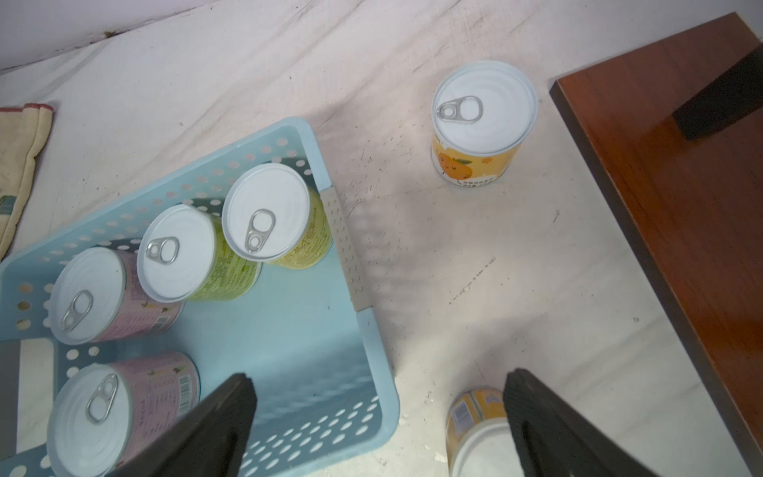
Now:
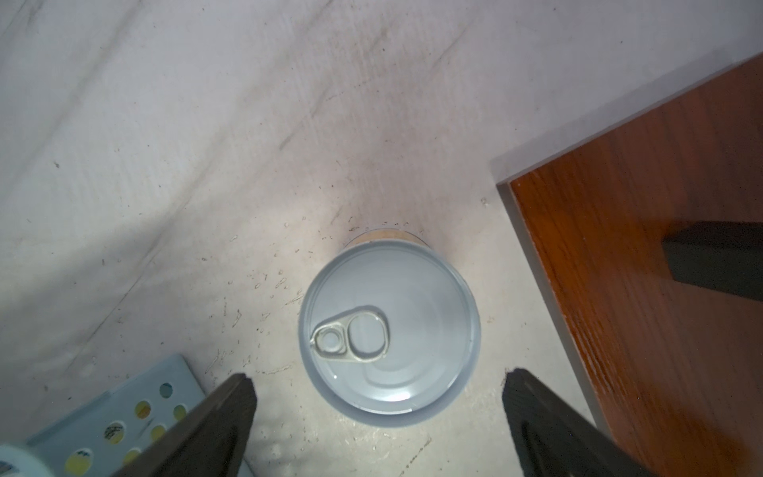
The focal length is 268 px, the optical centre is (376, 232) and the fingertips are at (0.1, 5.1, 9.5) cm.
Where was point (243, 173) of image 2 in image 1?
[389, 83]
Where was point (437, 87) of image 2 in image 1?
[511, 42]
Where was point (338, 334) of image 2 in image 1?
[453, 108]
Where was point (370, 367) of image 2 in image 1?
[469, 126]
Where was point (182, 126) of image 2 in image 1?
[360, 61]
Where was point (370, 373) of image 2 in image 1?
[469, 130]
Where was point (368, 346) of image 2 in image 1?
[469, 116]
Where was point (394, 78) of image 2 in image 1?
[486, 39]
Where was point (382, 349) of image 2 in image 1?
[477, 118]
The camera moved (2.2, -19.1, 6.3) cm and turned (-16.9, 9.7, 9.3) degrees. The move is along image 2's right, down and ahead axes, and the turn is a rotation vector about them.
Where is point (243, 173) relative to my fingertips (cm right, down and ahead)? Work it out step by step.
Match in image 1: (389, 83)
Lens distortion: small, but non-square pixels can throw off triangulation
Depth by eye ≈ 16.9 cm
Right of the camera ≈ -8.4 cm
Down from the camera ≈ -3.5 cm
From the fingertips = (right, down, depth) − fingertips = (-8.4, -3.5, 16.9) − (0.1, 5.1, 9.5) = (-8.5, -8.6, 7.4) cm
Would the fingertips close on that exact spot? no
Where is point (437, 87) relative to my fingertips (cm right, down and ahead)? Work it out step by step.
Match in image 1: (511, 42)
Lens distortion: small, but non-square pixels can throw off triangulation
Depth by eye ≈ 16.1 cm
Right of the camera ≈ 3.6 cm
Down from the camera ≈ -8.1 cm
From the fingertips = (right, down, depth) − fingertips = (3.6, -8.1, 16.1) − (0.1, 5.1, 9.5) = (3.5, -13.2, 6.6) cm
Would the fingertips close on that exact spot? no
